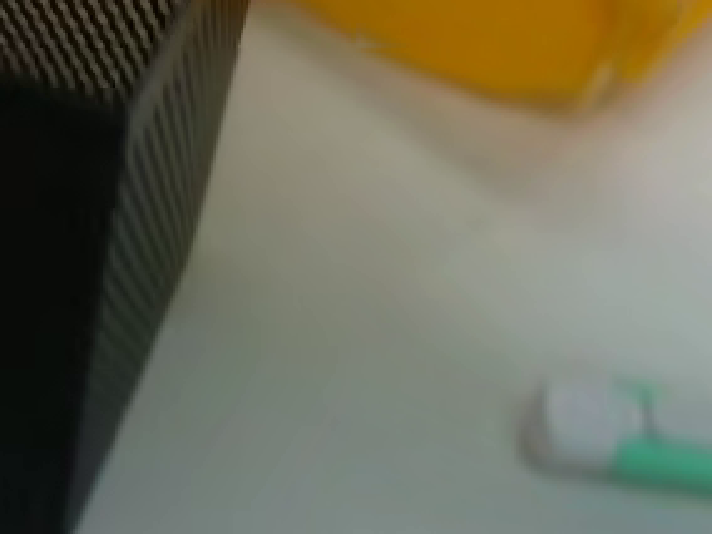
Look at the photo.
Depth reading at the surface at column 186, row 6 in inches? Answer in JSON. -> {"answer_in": 6}
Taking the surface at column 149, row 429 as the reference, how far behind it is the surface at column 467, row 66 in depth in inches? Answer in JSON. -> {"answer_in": 2}
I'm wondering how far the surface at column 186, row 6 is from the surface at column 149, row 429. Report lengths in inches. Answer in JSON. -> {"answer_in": 4}
